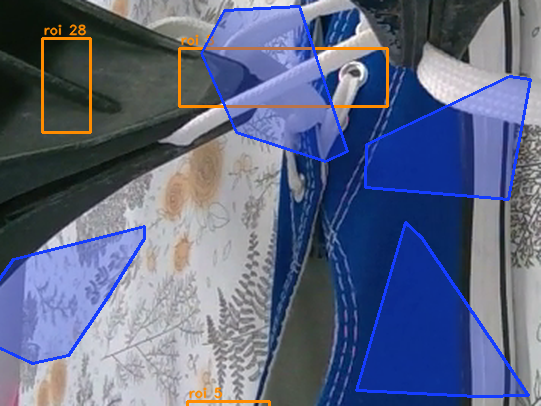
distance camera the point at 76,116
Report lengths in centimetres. I'd estimate 18.6 cm.
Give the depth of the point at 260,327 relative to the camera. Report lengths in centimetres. About 34.5 cm.
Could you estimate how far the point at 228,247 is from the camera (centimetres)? The point at 228,247 sits about 37.7 cm away.
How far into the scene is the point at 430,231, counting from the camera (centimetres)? Looks like 19.5 cm.
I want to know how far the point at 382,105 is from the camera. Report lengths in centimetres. Its depth is about 20.3 cm.
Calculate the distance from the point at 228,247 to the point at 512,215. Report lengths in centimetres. Straight line: 19.4 cm.
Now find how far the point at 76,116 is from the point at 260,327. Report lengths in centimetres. The distance is about 18.7 cm.
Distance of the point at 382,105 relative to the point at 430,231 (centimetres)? Straight line: 4.2 cm.
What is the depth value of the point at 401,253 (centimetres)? Depth: 19.2 cm.
